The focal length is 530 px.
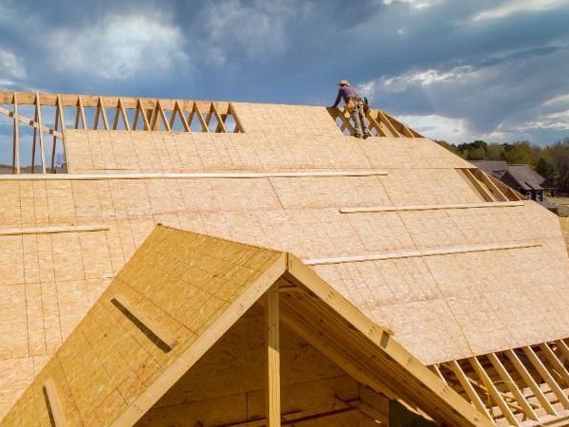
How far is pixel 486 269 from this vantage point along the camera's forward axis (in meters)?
15.7

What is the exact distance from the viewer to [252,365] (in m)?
12.0

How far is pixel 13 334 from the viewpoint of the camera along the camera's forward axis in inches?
425

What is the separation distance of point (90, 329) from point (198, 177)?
7.32 m

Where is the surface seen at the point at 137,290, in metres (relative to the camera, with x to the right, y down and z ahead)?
(-2.77, 1.45, 10.16)

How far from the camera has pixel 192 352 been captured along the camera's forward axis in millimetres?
6533

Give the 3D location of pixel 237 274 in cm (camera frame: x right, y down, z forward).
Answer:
(-66, 86, 752)

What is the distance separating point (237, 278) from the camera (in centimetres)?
740

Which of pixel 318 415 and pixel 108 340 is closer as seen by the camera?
pixel 108 340

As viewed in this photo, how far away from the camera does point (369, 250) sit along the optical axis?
15252 mm

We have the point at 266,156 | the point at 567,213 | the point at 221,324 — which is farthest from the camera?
the point at 567,213

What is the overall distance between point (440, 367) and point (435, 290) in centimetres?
203

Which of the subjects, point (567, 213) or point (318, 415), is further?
point (567, 213)

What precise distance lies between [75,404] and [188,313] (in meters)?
1.94

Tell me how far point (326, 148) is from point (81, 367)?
1320 centimetres

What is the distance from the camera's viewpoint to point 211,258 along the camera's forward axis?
8819 millimetres

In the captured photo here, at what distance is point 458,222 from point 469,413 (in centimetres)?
990

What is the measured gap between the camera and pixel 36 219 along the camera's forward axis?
13.7 metres

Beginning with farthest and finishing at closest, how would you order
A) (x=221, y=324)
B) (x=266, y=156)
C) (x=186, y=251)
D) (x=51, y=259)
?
(x=266, y=156) → (x=51, y=259) → (x=186, y=251) → (x=221, y=324)

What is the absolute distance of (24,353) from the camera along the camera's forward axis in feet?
34.5

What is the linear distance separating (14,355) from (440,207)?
43.4 ft

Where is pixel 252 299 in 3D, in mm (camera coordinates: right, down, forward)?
(-402, 1093, 6818)

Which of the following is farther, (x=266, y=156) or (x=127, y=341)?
(x=266, y=156)
